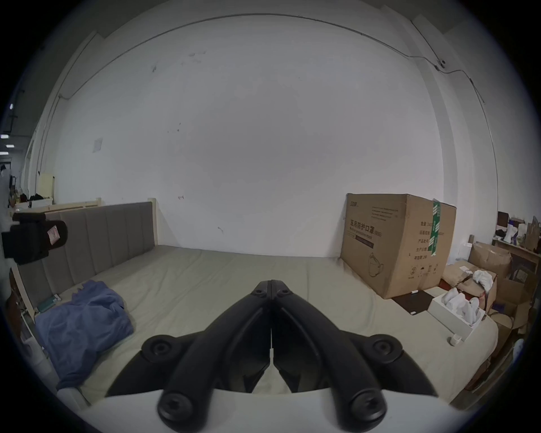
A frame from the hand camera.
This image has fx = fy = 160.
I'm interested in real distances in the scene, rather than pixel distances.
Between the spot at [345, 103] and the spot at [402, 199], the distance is 0.969 m.
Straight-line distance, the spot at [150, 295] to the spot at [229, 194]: 0.805 m.
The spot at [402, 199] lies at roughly 0.541 m from the camera.
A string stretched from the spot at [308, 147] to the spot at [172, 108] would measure 1.192 m.
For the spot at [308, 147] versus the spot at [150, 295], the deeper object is the spot at [308, 147].
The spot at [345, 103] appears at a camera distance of 1.002 m.
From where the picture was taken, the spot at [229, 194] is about 1.098 m away.
